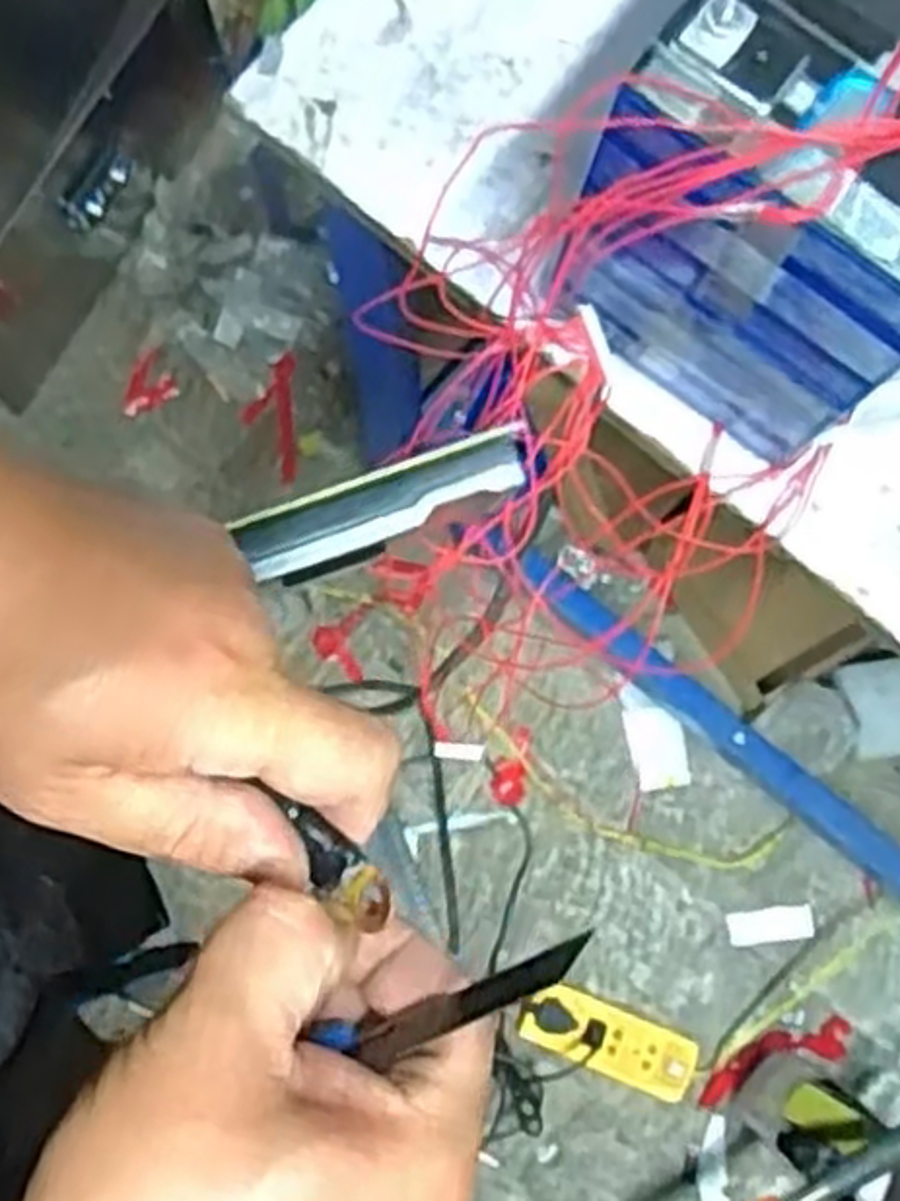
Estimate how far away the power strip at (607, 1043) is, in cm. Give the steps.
Opposite edges: (521, 1006), (692, 1081)
Real size ~ 18.5 cm
Apparent size = sqrt((692 - 521)**2 + (1081 - 1006)**2) = 187 px
Focal length ~ 1310 px
Distance = focal length * real size / apparent size = 1310 * 18.5 / 187 = 129.6 cm
